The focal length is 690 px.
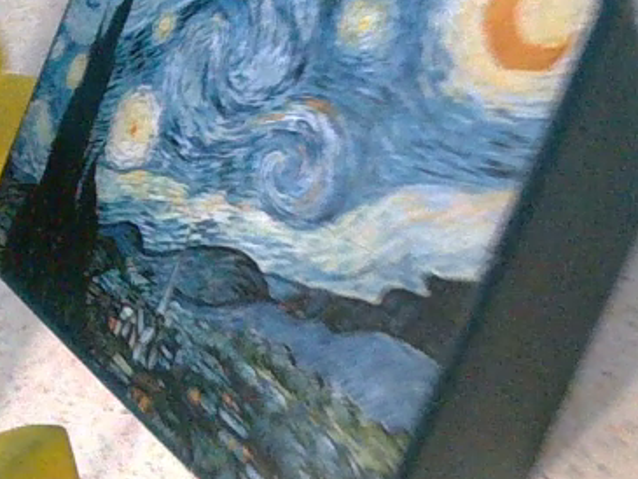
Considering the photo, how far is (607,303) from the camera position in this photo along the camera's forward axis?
173 millimetres

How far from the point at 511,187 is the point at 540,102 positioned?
0.015 metres

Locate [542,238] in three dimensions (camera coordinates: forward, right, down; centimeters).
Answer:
(12.3, 4.1, 0.0)

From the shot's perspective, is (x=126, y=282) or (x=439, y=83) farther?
(x=126, y=282)

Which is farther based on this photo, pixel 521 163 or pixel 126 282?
pixel 126 282

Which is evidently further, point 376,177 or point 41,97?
point 41,97

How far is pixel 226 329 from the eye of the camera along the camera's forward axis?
5.95 inches

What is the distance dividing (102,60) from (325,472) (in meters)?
0.137

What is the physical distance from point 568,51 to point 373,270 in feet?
0.171

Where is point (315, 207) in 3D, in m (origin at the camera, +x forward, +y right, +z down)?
(0.141, -0.001, -0.007)

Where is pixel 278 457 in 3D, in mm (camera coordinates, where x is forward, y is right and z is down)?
(136, -8, 42)

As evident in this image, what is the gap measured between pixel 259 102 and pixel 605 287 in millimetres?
96

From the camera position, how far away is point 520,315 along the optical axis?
13.0 cm

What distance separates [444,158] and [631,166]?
2.01 inches

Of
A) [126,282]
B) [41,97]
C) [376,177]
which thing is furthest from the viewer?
[41,97]

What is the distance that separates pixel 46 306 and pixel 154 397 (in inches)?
2.17

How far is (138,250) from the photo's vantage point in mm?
175

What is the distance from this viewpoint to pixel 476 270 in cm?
11.6

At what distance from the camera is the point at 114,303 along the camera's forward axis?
17.8cm

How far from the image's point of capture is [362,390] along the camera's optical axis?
0.127 m

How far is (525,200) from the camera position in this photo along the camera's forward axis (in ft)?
0.375

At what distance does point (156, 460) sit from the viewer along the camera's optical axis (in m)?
0.268

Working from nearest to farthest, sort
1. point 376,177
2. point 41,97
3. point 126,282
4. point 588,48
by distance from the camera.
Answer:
1. point 588,48
2. point 376,177
3. point 126,282
4. point 41,97
